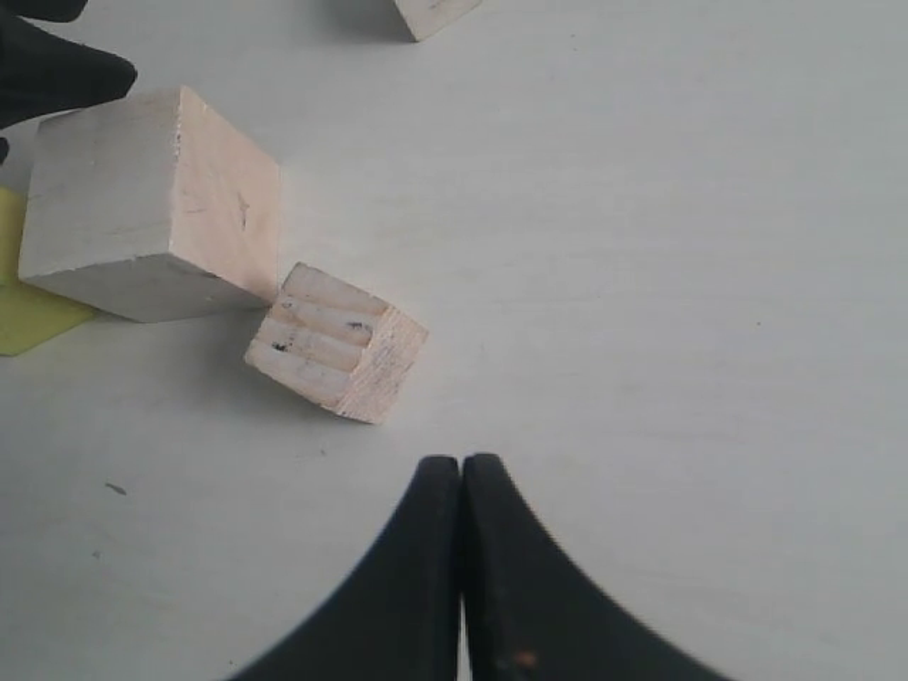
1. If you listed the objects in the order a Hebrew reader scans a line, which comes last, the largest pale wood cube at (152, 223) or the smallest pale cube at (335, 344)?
the largest pale wood cube
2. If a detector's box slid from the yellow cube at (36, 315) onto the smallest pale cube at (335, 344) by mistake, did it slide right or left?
right
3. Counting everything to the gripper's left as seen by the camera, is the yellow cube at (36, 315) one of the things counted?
yes
